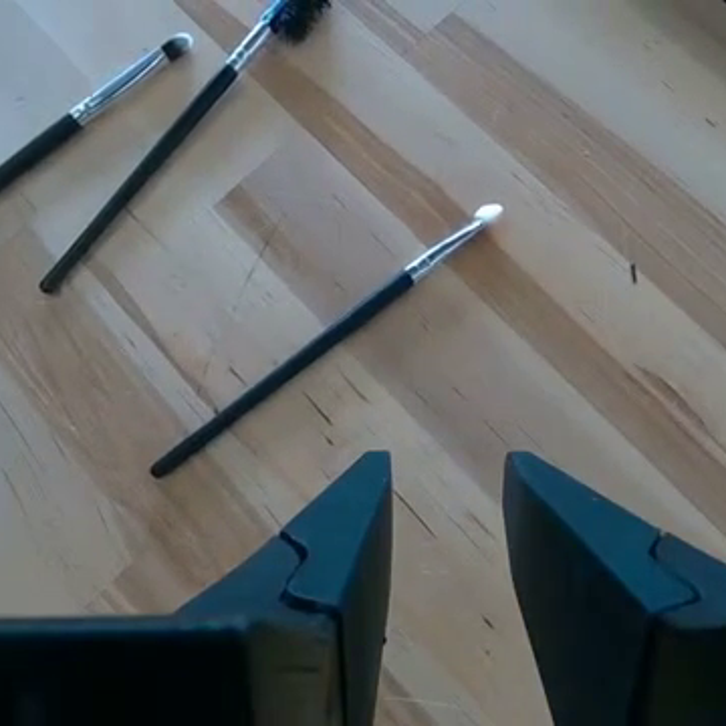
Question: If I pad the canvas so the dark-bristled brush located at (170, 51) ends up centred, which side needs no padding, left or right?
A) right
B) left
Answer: A)

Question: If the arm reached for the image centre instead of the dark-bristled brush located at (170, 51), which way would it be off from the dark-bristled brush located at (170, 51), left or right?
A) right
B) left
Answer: A)

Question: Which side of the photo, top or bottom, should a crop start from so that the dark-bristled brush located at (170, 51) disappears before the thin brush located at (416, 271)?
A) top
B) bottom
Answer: A)

